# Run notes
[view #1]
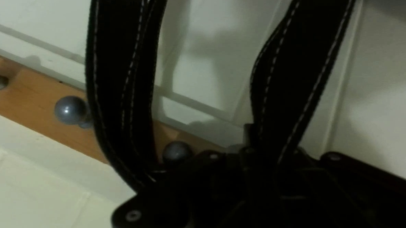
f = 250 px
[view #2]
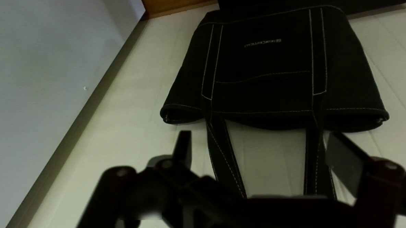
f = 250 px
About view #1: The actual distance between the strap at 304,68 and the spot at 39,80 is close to 199 millimeters.
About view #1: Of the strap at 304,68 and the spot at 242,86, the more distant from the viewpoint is the spot at 242,86.
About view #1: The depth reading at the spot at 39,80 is 205 millimeters.
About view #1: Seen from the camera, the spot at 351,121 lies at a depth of 222 millimeters.
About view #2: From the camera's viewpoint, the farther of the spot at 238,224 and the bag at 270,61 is the bag at 270,61.
